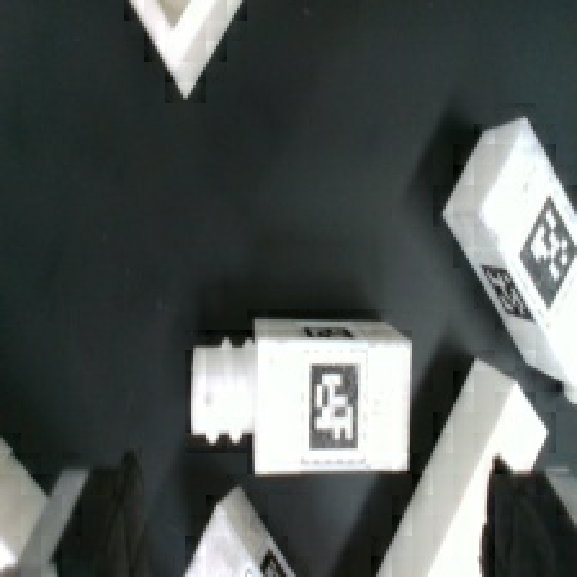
* **the point at (279, 547) depth (from camera):** 192 mm
* **closer to camera (the point at (462, 305) vs the point at (45, 199)):** the point at (45, 199)
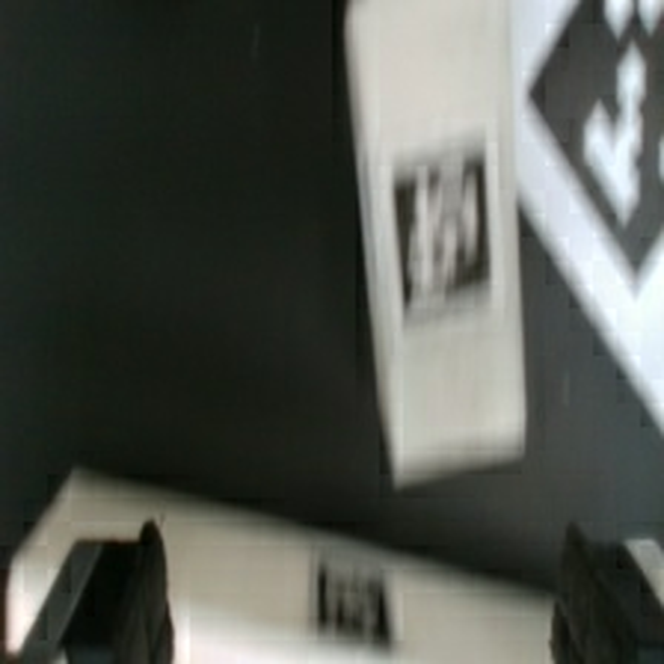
* **the point at (582, 407) depth (from camera):** 141 mm
